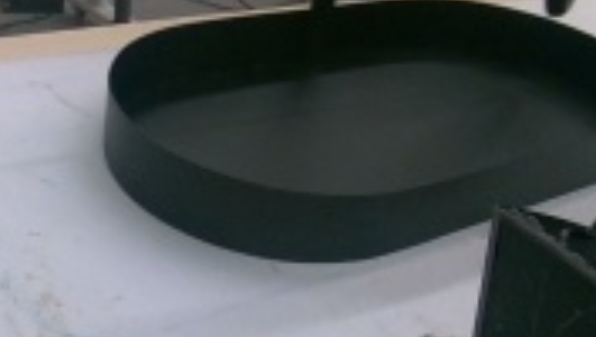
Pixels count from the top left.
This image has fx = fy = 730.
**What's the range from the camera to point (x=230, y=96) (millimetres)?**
384

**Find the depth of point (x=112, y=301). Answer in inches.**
9.4

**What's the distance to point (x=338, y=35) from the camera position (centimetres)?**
44.1

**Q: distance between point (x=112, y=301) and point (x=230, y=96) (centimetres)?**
16.9

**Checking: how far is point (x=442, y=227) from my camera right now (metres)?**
0.308

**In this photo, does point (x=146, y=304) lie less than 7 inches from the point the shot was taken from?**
nope

